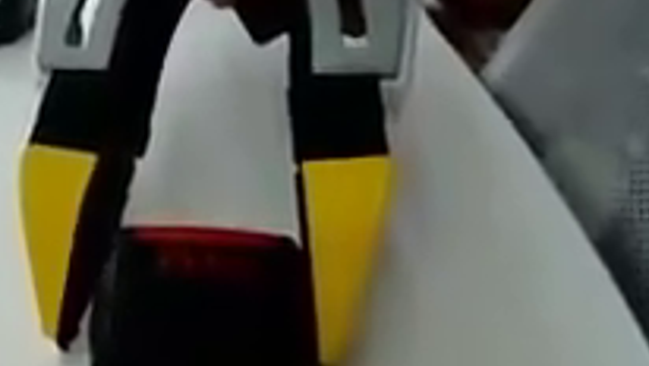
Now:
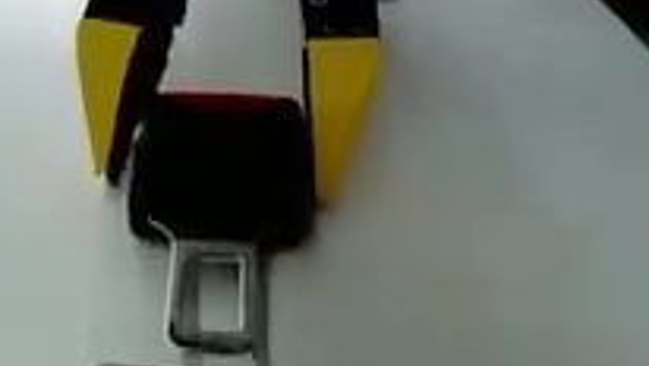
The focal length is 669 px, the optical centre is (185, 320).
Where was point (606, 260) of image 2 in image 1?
[234, 148]
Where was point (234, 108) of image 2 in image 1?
moved
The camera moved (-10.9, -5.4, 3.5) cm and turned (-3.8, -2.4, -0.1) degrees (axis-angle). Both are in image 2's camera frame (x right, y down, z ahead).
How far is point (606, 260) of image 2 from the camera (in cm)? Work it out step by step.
In image 1: (234, 148)
Lens distortion: too large to triangulate
Estimated depth ≈ 18.4 cm
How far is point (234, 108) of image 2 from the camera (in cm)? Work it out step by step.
In image 1: it moved, so can't triangulate
Estimated depth ≈ 18.5 cm
